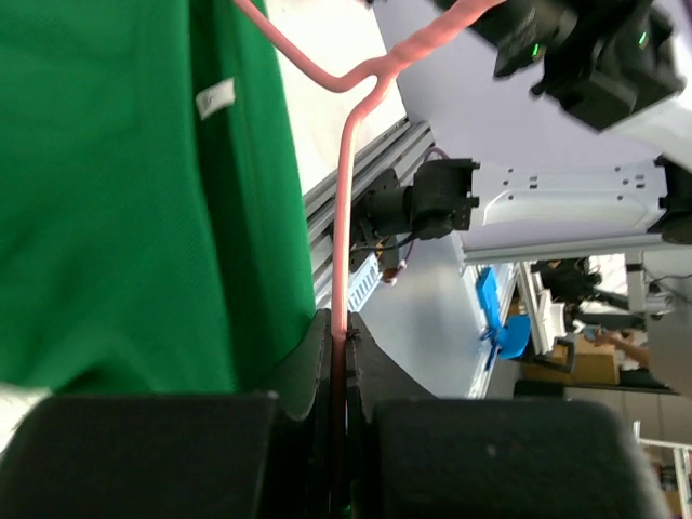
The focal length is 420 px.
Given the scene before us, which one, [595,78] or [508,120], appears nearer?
[595,78]

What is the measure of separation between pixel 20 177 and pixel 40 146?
18 millimetres

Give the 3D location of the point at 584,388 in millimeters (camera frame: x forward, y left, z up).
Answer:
(3968, -2250, -1191)

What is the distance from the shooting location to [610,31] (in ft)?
0.841

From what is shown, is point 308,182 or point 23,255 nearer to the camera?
point 23,255

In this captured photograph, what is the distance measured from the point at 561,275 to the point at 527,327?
407 millimetres

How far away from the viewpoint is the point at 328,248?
1.660 feet

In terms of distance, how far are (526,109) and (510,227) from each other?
0.231 meters

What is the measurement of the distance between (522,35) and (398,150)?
0.432 metres

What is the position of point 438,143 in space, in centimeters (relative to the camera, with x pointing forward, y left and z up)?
(81.6, -17.6, 23.3)

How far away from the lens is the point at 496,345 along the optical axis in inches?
40.11

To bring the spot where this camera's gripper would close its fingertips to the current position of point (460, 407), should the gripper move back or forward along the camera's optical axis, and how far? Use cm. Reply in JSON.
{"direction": "back", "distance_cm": 11.5}

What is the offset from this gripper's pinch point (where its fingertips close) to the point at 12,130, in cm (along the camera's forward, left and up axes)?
(5.2, 16.0, 8.4)

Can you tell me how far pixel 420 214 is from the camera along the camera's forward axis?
50.5cm

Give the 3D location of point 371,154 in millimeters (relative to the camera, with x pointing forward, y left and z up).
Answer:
(625, -35, 162)

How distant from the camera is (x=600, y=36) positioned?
257 mm

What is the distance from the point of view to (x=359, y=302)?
0.551 metres

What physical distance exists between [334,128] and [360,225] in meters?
0.130

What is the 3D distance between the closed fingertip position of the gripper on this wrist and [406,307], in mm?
529

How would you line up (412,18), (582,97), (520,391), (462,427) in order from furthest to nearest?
(520,391)
(412,18)
(582,97)
(462,427)

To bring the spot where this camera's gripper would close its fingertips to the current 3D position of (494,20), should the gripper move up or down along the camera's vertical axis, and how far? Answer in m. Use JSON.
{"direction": "up", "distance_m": 0.169}

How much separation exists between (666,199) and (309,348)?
473 mm

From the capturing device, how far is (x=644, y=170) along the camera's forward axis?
1.436 feet

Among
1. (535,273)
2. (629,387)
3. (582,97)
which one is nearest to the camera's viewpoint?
(582,97)

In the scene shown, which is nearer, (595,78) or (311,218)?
(595,78)

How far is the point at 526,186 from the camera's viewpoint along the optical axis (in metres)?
0.469

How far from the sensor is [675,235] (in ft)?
1.446
